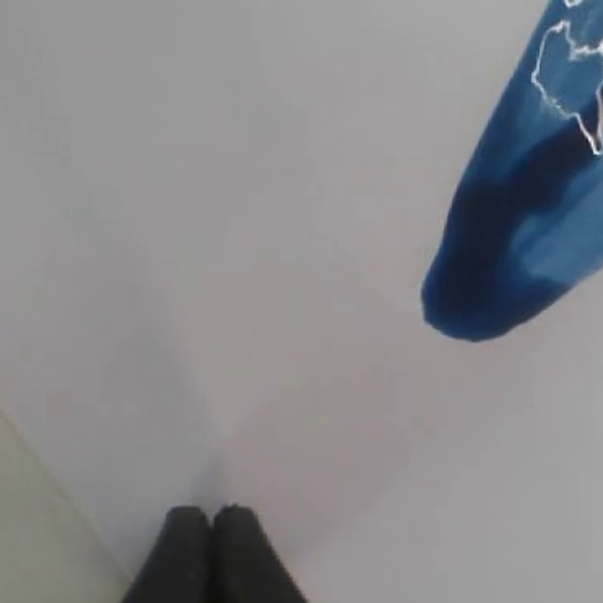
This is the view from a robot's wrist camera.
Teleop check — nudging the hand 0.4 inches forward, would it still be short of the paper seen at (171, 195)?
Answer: Yes.
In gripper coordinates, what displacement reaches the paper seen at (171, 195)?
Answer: 0.2 inches left, 2.0 inches up and 0.9 inches forward.
